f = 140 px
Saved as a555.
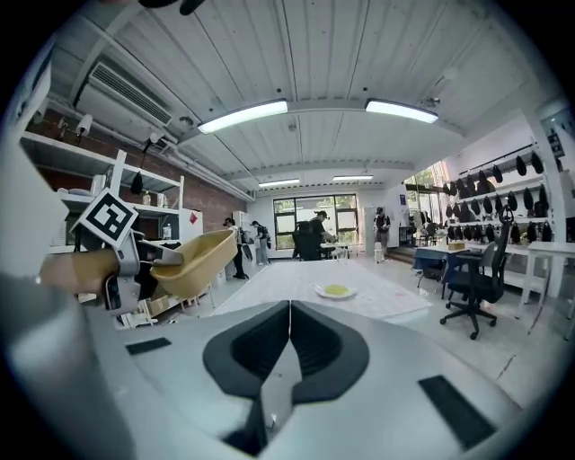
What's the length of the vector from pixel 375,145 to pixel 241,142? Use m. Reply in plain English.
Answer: Around 3.02 metres, point to point.
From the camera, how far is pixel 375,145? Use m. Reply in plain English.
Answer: About 2.57 metres.
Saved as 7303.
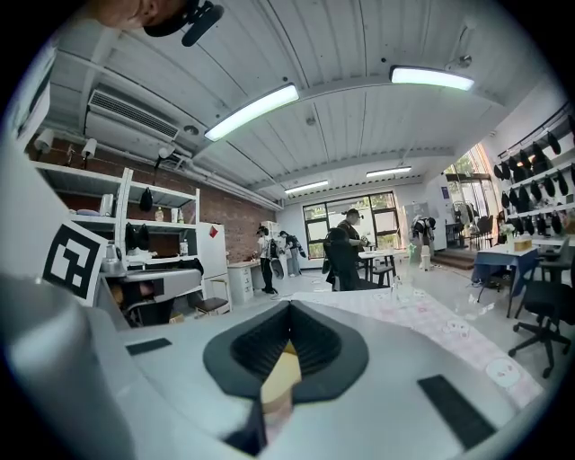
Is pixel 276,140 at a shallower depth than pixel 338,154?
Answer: Yes
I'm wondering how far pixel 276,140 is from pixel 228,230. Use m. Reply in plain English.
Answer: The distance is about 2.29 metres.
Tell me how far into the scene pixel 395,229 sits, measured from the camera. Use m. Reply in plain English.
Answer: Maybe 4.02 metres.
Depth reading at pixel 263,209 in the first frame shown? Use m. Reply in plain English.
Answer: 5.14 metres.
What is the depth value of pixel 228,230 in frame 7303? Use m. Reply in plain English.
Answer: It's 3.19 metres away.
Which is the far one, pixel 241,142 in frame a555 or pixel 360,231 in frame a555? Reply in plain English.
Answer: Pixel 360,231 in frame a555, it's more distant.
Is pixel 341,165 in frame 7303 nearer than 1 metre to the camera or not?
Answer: No
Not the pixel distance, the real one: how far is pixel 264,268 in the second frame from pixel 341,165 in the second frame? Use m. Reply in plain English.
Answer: roughly 3.07 metres
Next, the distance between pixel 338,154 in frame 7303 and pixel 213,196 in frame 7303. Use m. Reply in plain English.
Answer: Roughly 3.04 metres.
